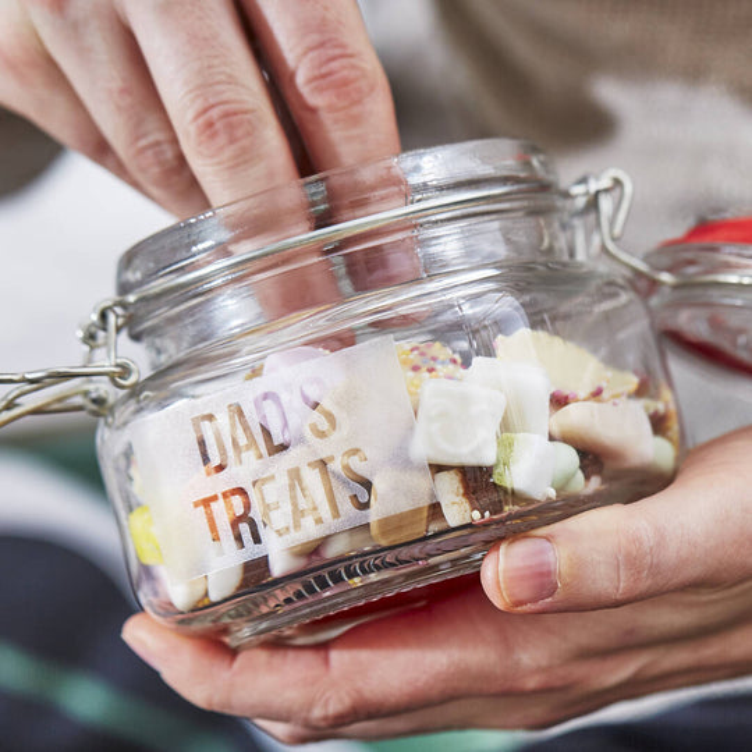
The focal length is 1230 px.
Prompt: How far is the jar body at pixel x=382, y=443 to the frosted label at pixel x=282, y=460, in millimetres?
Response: 18 mm

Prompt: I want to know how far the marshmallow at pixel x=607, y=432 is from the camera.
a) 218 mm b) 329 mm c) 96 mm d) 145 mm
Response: a

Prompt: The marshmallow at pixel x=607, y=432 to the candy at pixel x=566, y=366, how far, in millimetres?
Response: 14 mm

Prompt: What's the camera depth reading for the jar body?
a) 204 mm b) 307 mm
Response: a

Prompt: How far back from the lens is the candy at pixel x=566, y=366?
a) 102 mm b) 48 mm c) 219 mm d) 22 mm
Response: c

